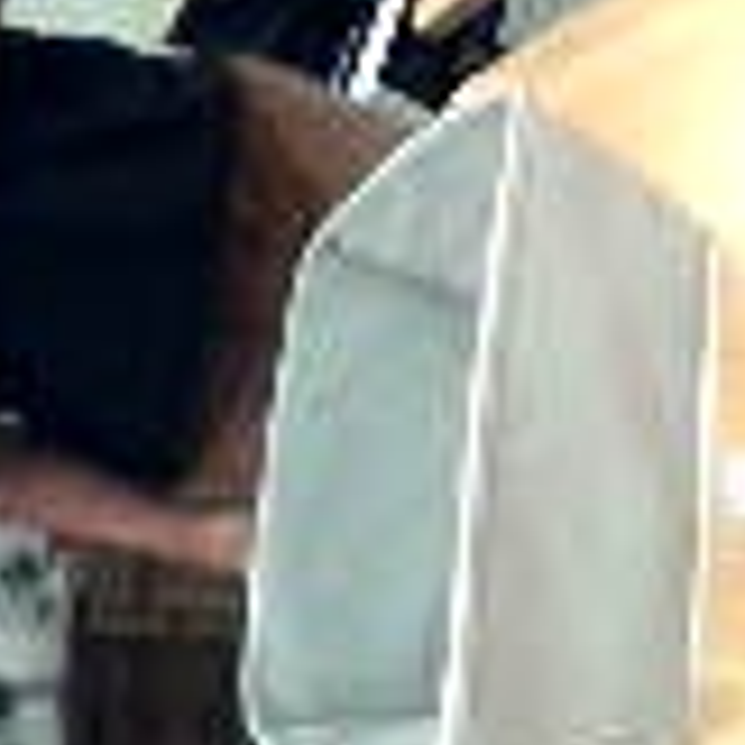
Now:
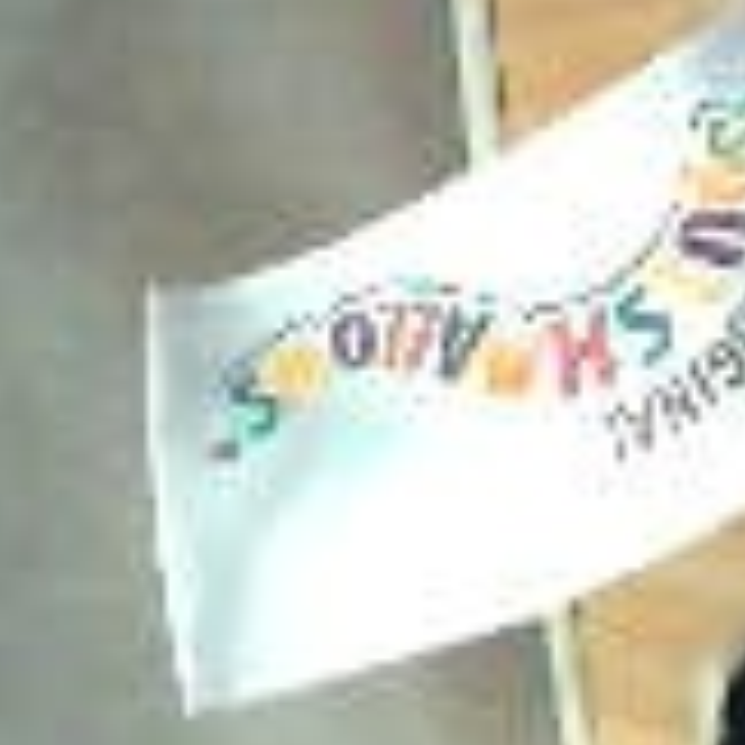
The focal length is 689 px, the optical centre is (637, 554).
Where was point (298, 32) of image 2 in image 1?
[667, 342]
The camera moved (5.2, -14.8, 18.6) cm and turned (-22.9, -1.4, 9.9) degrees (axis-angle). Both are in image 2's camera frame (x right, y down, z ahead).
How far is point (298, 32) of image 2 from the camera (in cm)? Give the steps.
Same point in image 1: (667, 342)
Lens distortion: too large to triangulate
Depth: about 9.5 cm
